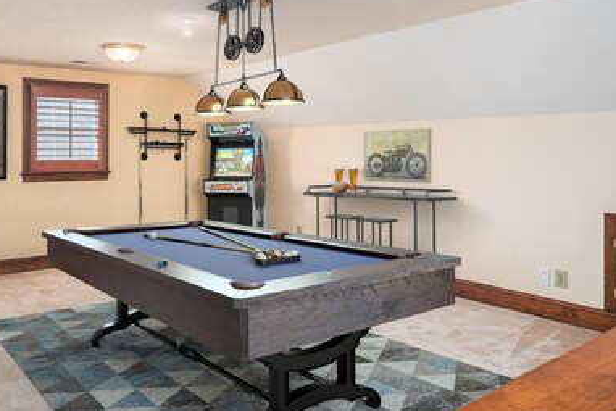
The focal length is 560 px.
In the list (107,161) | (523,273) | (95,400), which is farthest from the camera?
(107,161)

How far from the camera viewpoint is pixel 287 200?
6941mm

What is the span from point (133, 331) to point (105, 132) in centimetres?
318

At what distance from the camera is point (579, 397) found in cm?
102

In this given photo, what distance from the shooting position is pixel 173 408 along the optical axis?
2.75 m

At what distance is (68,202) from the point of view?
6113mm

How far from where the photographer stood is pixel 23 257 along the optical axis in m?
5.81

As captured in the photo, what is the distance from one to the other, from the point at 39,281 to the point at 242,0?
12.0ft

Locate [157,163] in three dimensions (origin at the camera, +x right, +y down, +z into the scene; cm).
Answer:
(-189, -53, 683)

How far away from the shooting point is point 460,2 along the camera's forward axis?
388cm

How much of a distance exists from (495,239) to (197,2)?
10.2 ft

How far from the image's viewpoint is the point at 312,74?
5.71 metres

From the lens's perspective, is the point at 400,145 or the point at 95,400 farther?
the point at 400,145

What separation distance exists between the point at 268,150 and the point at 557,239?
364 cm

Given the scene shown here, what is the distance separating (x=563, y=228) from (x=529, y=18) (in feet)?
5.22

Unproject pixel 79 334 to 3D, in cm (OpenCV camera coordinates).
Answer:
(-162, 92, 381)

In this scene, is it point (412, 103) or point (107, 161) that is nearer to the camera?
point (412, 103)

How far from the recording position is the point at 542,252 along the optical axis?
15.3ft

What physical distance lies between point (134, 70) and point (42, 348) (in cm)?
376

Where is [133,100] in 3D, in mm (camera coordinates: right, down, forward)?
(-2110, -1262, 6533)

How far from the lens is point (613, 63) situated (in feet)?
12.9

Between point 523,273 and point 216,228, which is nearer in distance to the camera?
point 216,228

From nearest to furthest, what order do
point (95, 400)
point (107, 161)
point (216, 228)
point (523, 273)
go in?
point (95, 400)
point (216, 228)
point (523, 273)
point (107, 161)
